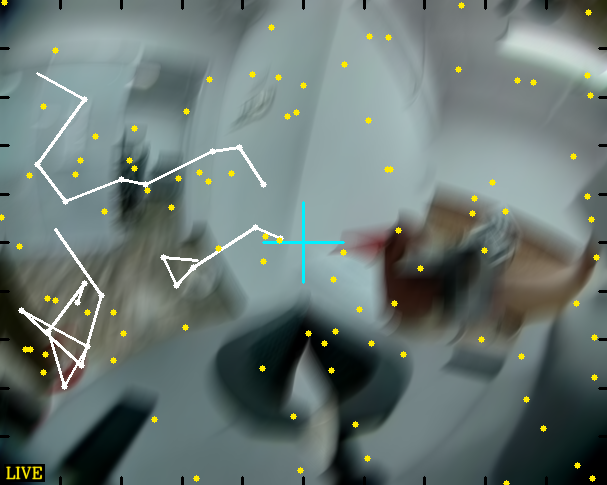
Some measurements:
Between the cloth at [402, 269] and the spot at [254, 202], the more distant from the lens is the spot at [254, 202].
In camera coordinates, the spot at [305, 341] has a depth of 4.1 in.
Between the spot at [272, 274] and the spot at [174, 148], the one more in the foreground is the spot at [272, 274].
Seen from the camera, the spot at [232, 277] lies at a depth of 48.5 in.
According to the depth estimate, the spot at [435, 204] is 81.8 in from the camera.
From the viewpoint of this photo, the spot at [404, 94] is 34.0 in away.
